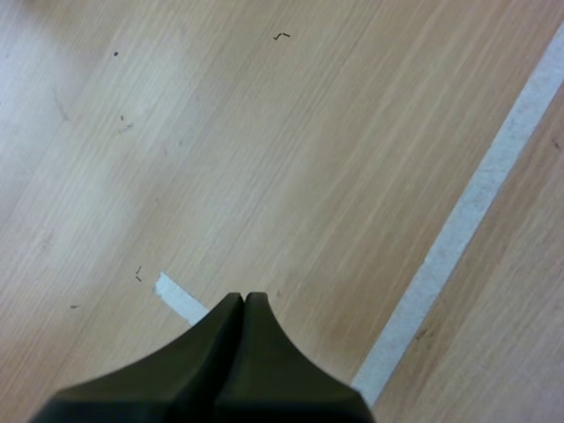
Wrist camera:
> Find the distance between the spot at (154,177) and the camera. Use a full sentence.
From the viewpoint of this photo, the spot at (154,177) is 20.1 cm away.
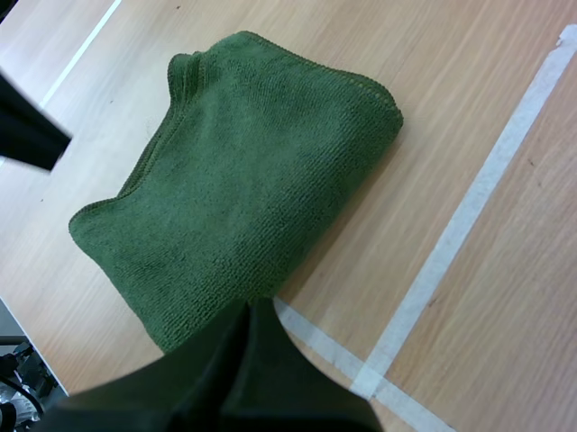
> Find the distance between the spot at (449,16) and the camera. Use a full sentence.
From the viewpoint of this photo, the spot at (449,16) is 24.3 cm away.
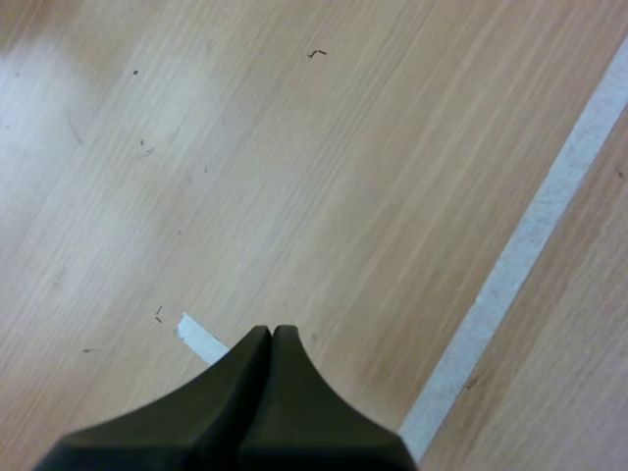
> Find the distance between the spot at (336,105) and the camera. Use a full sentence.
From the viewpoint of this photo, the spot at (336,105) is 18.4 cm away.
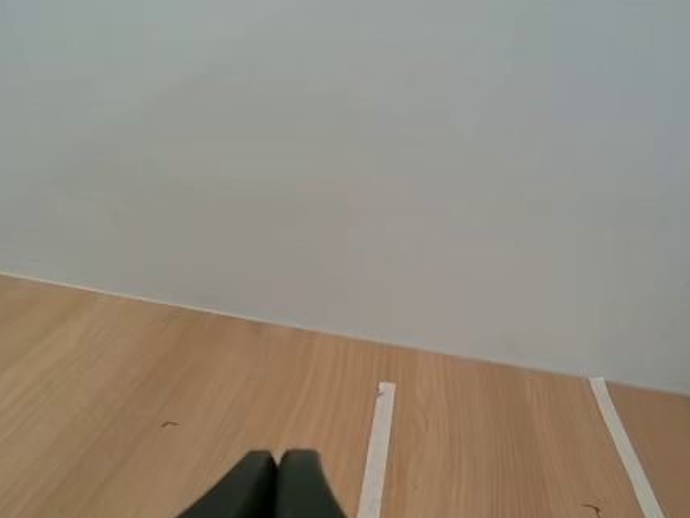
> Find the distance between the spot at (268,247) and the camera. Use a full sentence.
From the viewpoint of this photo, the spot at (268,247) is 48.2 cm away.
